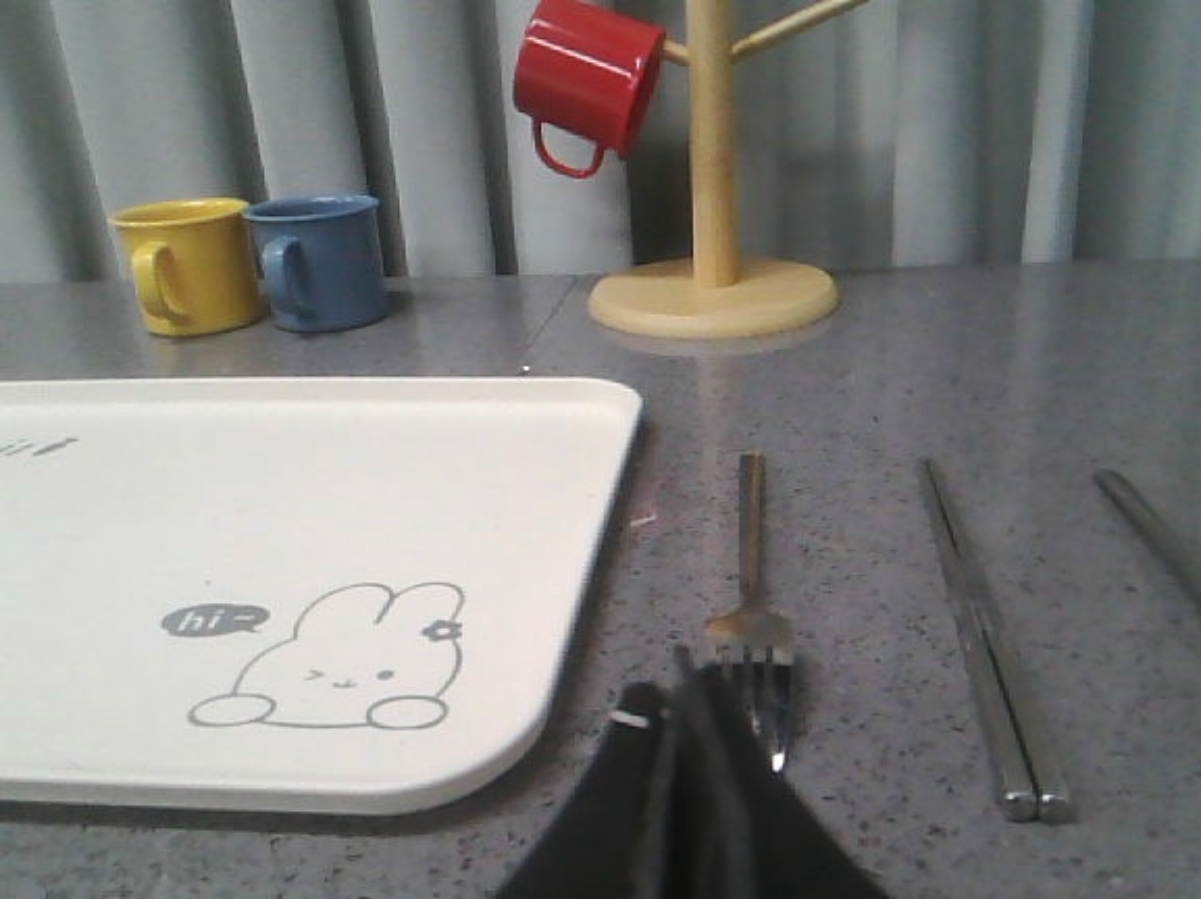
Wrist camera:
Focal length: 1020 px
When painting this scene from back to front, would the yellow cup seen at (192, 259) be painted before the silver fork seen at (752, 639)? yes
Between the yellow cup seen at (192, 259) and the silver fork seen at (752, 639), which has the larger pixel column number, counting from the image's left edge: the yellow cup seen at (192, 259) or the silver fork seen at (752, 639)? the silver fork
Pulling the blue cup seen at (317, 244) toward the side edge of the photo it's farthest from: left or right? right
